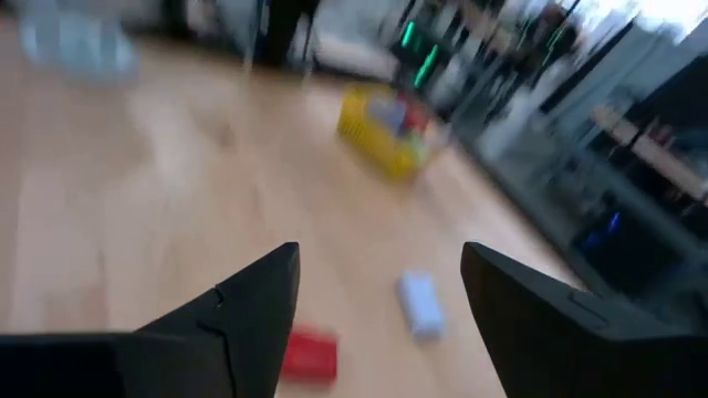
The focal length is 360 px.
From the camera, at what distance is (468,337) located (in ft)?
1.20

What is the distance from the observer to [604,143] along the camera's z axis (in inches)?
115.59

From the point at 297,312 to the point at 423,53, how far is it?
3.71 m

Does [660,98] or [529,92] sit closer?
[660,98]

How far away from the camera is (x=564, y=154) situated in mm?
3152

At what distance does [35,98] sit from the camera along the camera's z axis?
322 millimetres

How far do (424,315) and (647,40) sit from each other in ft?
15.55

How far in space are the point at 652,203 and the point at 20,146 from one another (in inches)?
135.52

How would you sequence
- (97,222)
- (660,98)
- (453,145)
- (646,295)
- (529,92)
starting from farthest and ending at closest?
(529,92), (660,98), (646,295), (453,145), (97,222)

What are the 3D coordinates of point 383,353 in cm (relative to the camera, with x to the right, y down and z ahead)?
(2.7, 13.3, 30.7)

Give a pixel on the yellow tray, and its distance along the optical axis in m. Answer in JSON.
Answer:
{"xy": [388, 139], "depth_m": 0.492}

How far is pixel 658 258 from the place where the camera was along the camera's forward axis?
2539 mm

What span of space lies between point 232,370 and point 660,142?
3.55 metres

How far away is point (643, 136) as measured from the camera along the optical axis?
8.876 feet

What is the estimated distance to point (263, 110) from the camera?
485 mm

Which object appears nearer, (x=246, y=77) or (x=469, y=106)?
(x=246, y=77)

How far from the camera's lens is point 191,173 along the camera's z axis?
1.142 ft

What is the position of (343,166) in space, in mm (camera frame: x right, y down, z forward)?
(-12, -44, 480)
